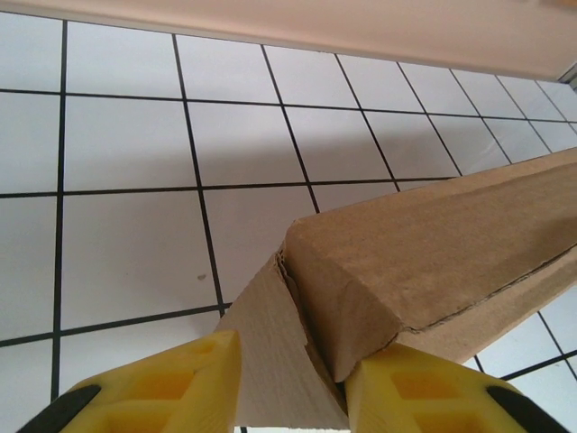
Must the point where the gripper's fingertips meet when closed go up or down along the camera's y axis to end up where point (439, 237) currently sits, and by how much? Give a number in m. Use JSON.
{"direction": "up", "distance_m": 0.028}

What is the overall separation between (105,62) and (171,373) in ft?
1.127

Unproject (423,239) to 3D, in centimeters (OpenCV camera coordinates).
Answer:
(3.9, 0.6, 10.3)

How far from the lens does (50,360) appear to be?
20.4 centimetres

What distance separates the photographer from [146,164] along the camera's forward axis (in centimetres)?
28.8

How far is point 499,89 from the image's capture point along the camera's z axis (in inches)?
21.67

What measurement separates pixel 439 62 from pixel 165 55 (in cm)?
41.1

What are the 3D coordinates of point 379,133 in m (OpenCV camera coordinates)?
(0.104, -0.095, 0.401)

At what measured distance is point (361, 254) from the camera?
0.090 meters

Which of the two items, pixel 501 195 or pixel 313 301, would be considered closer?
pixel 313 301

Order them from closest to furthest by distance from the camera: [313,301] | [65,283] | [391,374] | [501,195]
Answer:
1. [391,374]
2. [313,301]
3. [501,195]
4. [65,283]

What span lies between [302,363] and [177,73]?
1.094 feet

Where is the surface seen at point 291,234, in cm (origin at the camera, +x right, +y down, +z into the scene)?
(0.1, 0.4, 9.5)

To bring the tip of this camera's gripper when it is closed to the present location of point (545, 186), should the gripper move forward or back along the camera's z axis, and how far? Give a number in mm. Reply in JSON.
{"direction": "forward", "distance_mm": 64}

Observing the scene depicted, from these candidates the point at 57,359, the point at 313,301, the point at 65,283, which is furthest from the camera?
the point at 65,283

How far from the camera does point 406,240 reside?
101 millimetres

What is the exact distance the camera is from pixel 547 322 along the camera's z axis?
0.338 m

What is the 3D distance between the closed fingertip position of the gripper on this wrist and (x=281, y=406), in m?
0.029

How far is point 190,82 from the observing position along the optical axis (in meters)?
0.350

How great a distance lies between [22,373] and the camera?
0.647ft

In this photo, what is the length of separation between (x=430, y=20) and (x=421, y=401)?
561 millimetres

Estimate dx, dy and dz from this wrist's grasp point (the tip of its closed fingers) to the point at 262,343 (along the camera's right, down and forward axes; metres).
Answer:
(-0.009, 0.004, 0.016)

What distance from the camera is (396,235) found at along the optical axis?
0.101 meters

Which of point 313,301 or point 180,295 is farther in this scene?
point 180,295

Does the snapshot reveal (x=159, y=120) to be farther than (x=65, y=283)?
Yes

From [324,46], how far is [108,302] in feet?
1.314

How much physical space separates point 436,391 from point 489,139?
1.597 feet
